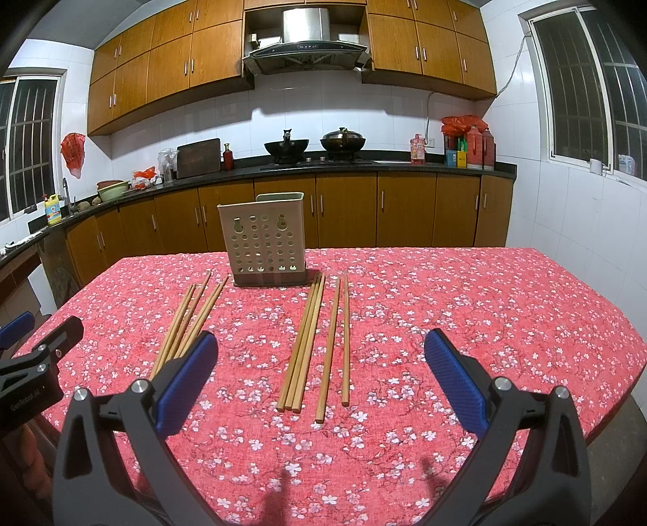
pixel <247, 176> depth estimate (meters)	1.386
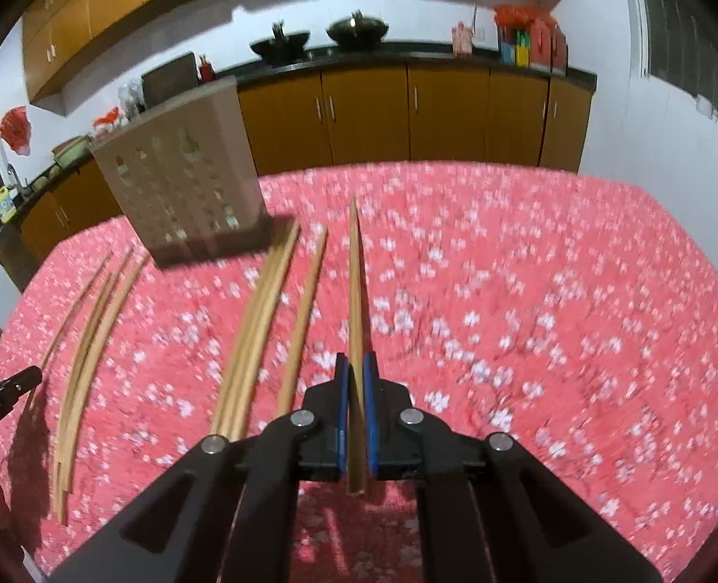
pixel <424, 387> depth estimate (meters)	0.143
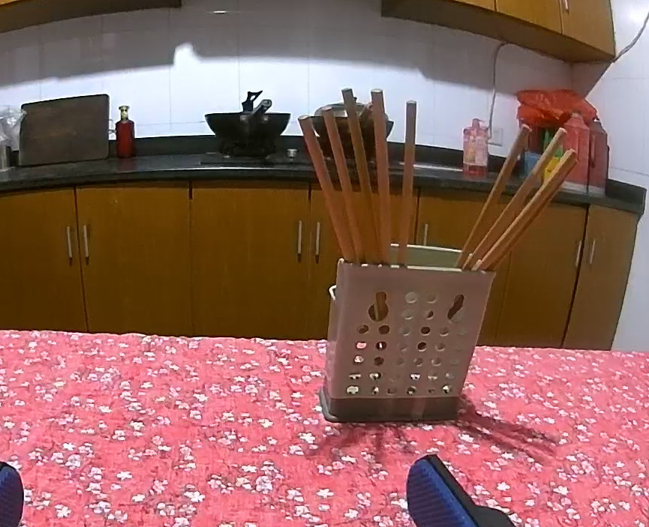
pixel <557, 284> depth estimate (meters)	1.749
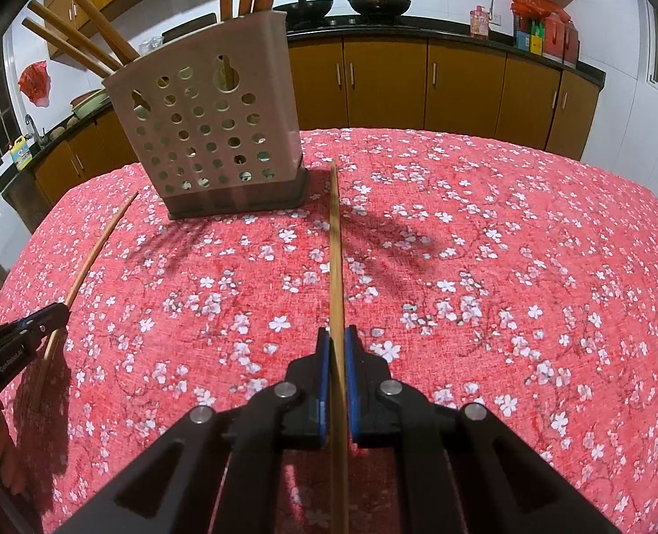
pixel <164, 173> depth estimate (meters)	0.180
